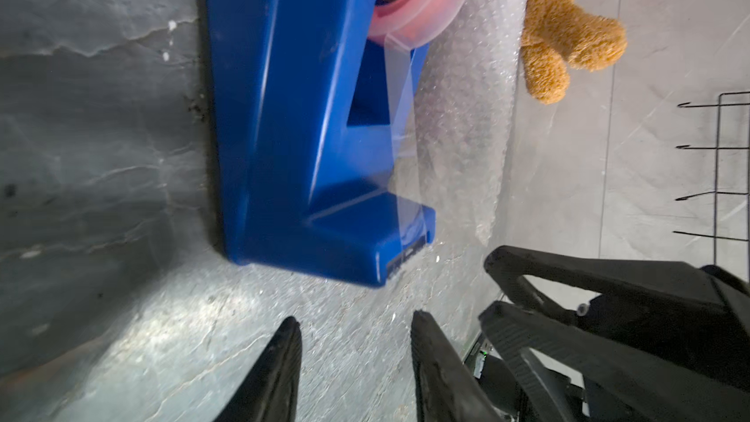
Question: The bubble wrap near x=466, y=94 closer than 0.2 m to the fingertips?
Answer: yes

